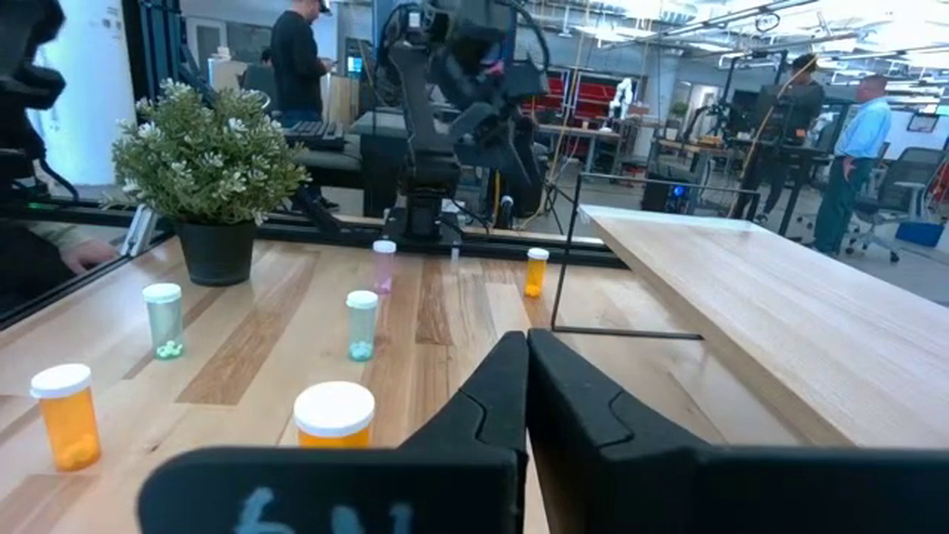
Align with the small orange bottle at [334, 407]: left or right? Relative to the gripper, the small orange bottle at [334, 407] is on the left.
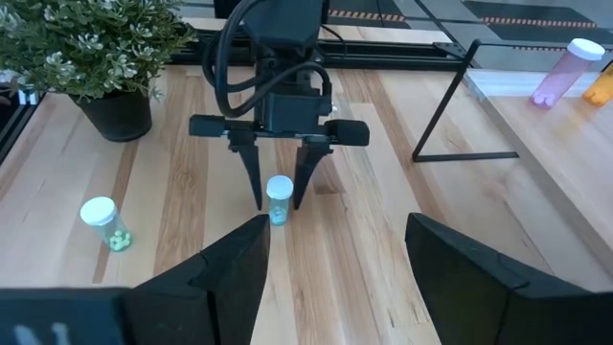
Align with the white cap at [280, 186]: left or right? Relative to the gripper, the white cap at [280, 186] is on the left.
